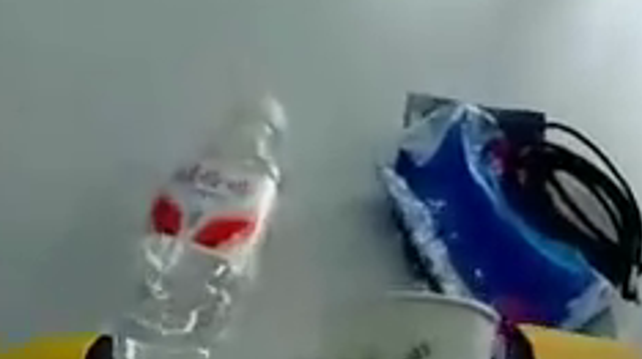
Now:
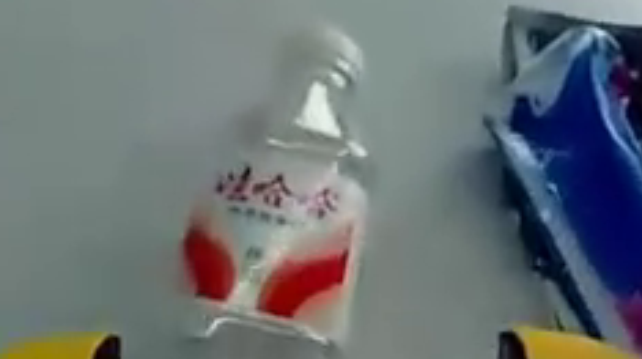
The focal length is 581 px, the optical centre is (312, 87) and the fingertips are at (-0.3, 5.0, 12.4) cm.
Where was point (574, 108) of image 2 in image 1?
[449, 161]
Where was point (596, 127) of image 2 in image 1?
[465, 175]
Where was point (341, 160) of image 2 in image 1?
[261, 164]
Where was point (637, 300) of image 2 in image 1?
[502, 305]
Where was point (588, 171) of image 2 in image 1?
[461, 209]
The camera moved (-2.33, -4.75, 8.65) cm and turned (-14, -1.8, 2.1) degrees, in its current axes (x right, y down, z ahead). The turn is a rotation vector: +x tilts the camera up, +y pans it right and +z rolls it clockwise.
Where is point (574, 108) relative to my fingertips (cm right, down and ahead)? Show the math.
Match in image 1: (449, 161)
Lens distortion: too large to triangulate
Estimated depth ~ 21.8 cm
Right of the camera ~ 10.6 cm
Down from the camera ~ 0.9 cm
From the fingertips = (right, down, depth) - fingertips = (10.6, 0.9, 21.8) - (-0.3, 5.0, 12.4) = (10.9, -4.1, 9.4) cm
Between the fingers? no
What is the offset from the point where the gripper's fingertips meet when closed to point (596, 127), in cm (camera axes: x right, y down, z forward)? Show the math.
Match in image 1: (465, 175)
Lens distortion: too large to triangulate
Estimated depth ~ 21.2 cm
Right of the camera ~ 11.4 cm
Down from the camera ~ 1.6 cm
From the fingertips = (right, down, depth) - fingertips = (11.4, 1.6, 21.2) - (-0.3, 5.0, 12.4) = (11.7, -3.4, 8.8) cm
Between the fingers? no
